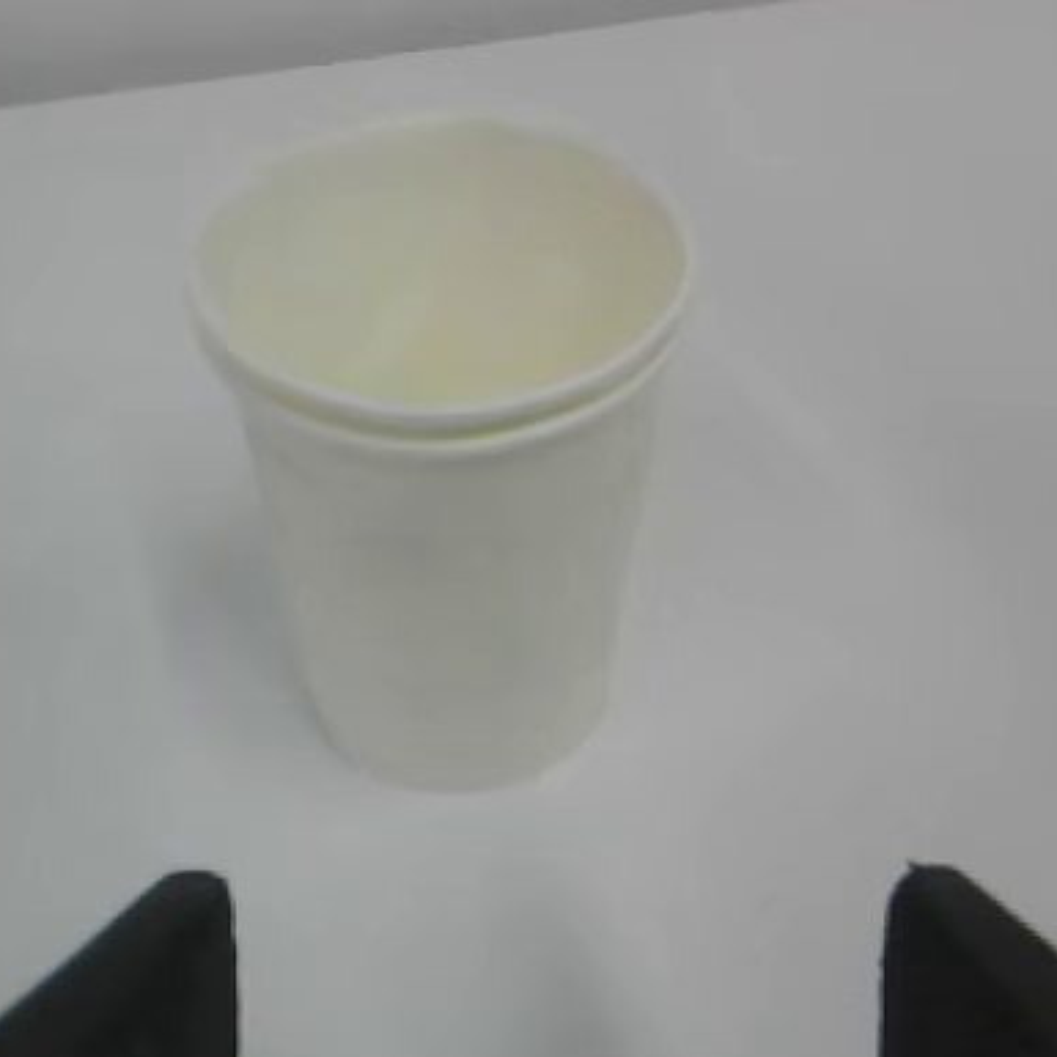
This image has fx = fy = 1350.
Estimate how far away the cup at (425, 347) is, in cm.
21.7
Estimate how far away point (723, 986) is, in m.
0.201
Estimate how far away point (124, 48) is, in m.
0.429
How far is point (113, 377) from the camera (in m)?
0.311
